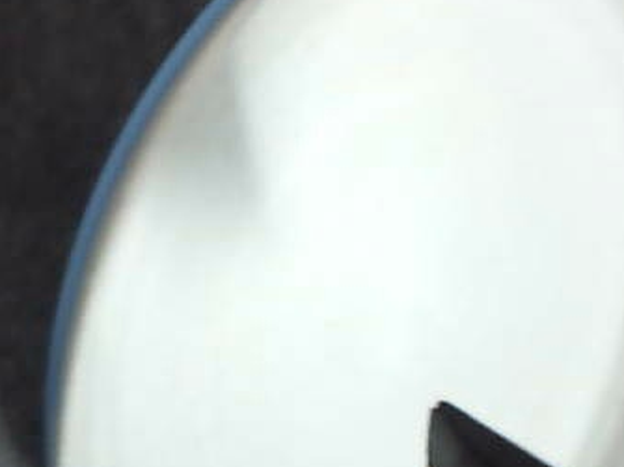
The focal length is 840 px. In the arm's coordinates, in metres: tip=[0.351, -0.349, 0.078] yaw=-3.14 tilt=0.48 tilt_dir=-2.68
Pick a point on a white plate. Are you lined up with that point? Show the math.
White plate: at (455, 162)
Where the gripper would land: (113, 363)
Gap right in the image: about 0.083 m
Gap up in the image: about 0.033 m
Image right, in the arm's axes = (cos(yaw), sin(yaw)) = (cos(-3.14), sin(-3.14)) = (-1.000, -0.002)
Image up, in the arm's axes = (-sin(yaw), cos(yaw)) = (0.002, -1.000)
Move = gap right * image right + gap up * image up = 0.083 * (-1.000, -0.002) + 0.033 * (0.002, -1.000) = (-0.083, -0.033) m
Goal = tip + move = (0.351, -0.349) + (-0.083, -0.033) = (0.268, -0.382) m
Length of the move = sqrt((-0.083)^2 + (-0.033)^2) = 0.089 m
Lined up (within 0.02 m)? 0.089 >= 0.02, so no
